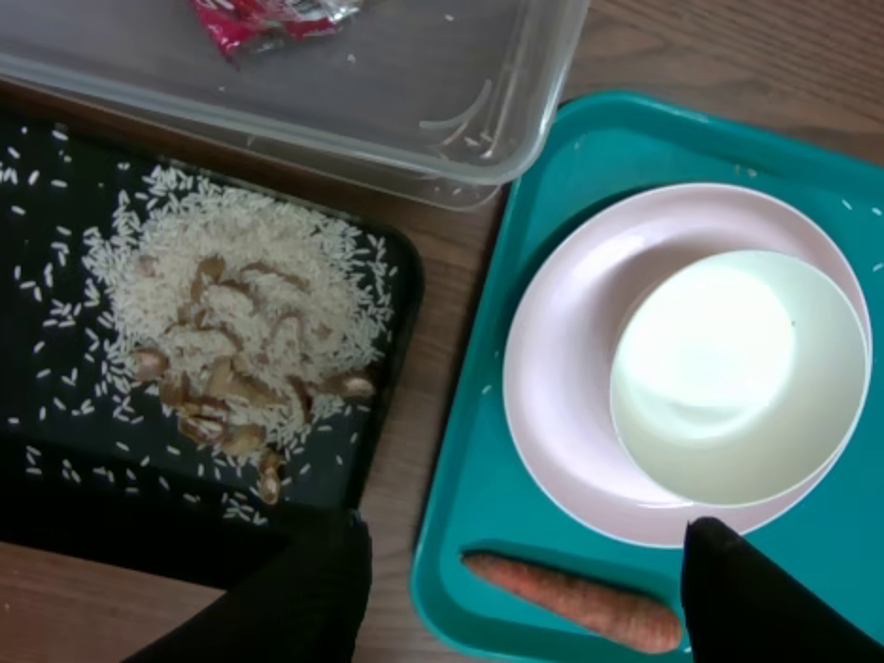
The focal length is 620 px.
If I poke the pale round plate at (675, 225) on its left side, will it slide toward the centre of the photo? No
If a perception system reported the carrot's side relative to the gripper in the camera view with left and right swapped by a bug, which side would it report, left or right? Left
